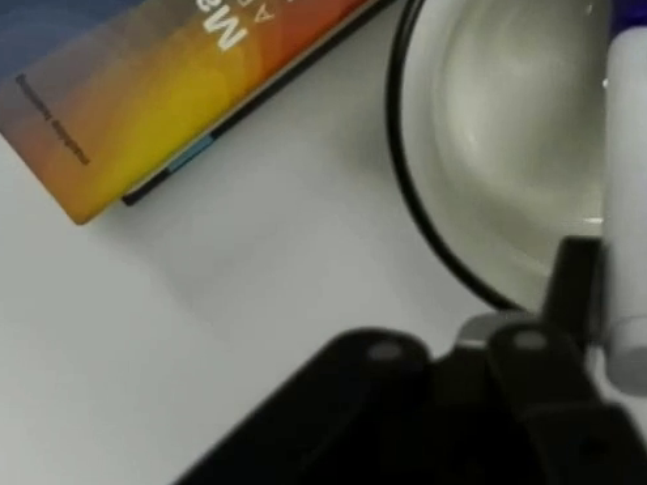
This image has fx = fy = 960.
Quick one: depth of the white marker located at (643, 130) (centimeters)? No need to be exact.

Close to 17 centimeters.

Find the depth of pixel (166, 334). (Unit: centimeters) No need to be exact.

Close to 29 centimeters.

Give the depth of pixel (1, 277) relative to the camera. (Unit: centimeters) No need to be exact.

The depth is 29 centimeters.

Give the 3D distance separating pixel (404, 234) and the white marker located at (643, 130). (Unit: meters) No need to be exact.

They're about 0.11 meters apart.

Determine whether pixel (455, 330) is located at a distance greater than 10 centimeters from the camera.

yes

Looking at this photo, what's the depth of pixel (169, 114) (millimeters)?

That's 230 millimeters.

